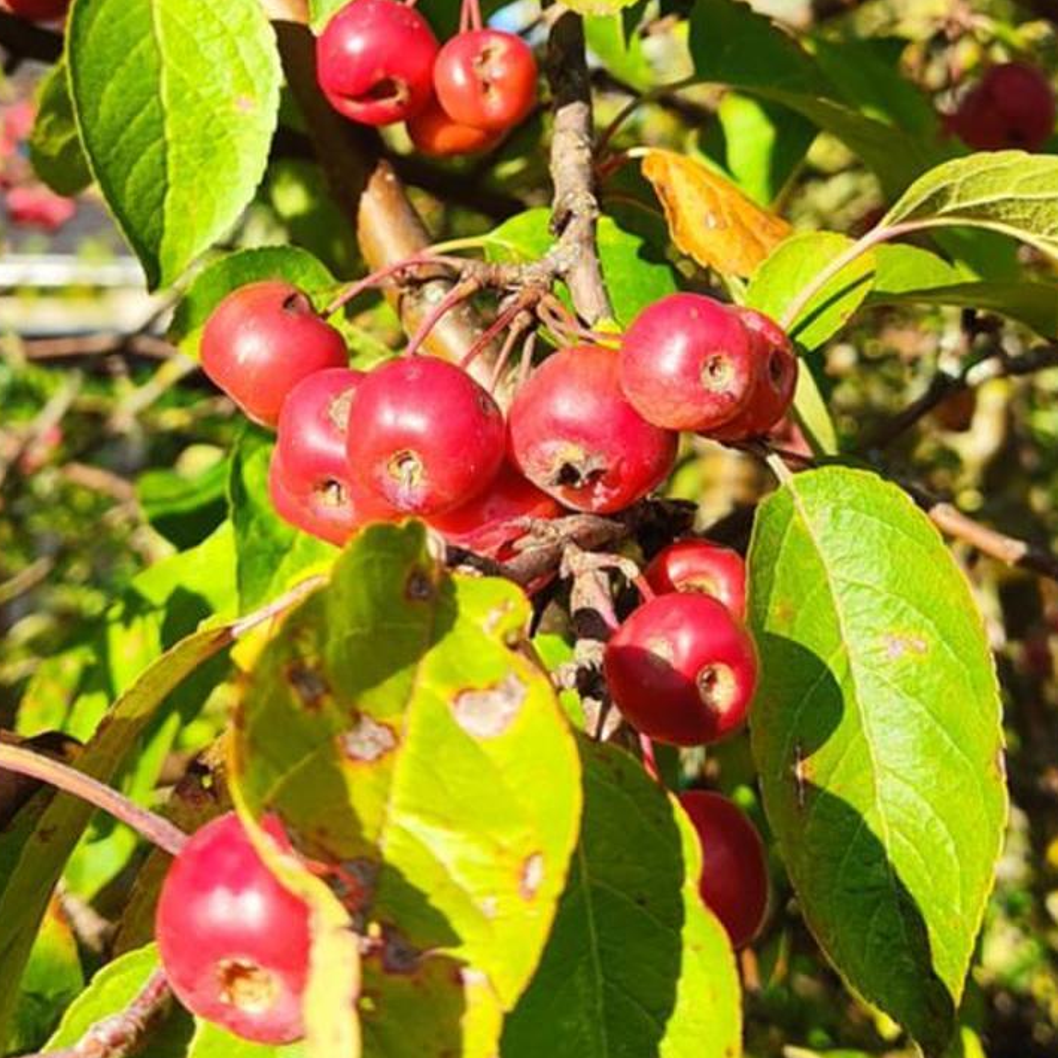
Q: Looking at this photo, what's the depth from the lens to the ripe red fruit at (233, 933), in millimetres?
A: It's roughly 191 millimetres from the lens.
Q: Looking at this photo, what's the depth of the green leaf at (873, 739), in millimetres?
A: It's roughly 244 millimetres from the lens.
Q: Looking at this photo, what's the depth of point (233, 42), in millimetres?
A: It's roughly 311 millimetres from the lens.
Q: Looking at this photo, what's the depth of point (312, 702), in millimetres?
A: It's roughly 182 millimetres from the lens.
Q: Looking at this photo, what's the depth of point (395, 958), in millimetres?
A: It's roughly 183 millimetres from the lens.
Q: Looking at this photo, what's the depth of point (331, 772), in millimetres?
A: It's roughly 183 millimetres from the lens.
